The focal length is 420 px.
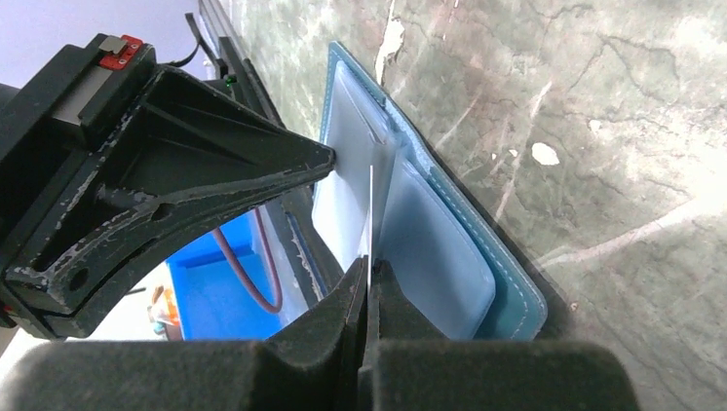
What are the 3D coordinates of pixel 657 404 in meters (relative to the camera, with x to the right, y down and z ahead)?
(0.062, 0.042, 0.084)

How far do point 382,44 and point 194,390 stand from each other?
0.503 feet

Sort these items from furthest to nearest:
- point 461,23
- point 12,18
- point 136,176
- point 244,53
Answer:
1. point 12,18
2. point 244,53
3. point 136,176
4. point 461,23

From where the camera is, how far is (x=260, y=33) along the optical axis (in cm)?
34.1

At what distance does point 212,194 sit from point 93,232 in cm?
4.1

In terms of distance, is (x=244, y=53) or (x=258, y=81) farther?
(x=244, y=53)

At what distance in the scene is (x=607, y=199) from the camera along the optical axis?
0.086 metres

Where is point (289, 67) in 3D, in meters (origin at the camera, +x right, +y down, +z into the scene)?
(-0.049, -0.092, 0.287)

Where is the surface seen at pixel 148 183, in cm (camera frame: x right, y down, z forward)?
(-8.1, -0.8, 16.4)

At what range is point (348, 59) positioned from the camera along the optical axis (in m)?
0.191

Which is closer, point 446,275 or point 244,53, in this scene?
point 446,275

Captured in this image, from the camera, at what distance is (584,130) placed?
8.8 centimetres

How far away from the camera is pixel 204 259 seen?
0.569 metres

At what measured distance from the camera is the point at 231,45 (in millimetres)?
464

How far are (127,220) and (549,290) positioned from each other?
131 millimetres

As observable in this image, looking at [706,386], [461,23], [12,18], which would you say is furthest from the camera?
[12,18]

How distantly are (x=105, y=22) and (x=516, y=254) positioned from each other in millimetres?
681

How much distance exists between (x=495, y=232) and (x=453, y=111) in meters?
0.039

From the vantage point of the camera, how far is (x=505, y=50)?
105 mm

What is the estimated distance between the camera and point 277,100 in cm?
33.7

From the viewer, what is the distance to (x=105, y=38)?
0.164 metres

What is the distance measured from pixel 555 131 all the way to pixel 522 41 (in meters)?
0.024

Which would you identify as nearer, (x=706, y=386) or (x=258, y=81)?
(x=706, y=386)
